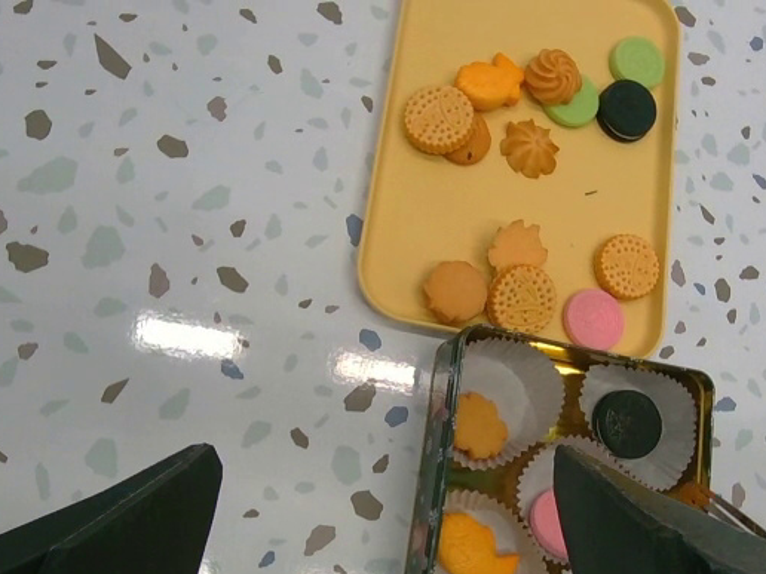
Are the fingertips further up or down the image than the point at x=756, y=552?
Up.
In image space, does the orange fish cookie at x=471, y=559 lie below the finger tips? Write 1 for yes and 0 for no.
1.
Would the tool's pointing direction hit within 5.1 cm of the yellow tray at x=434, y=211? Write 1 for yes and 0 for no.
0
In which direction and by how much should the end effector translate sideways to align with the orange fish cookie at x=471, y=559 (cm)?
4.1 cm right.
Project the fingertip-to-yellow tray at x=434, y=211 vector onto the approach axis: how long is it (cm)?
Roughly 25.4 cm.
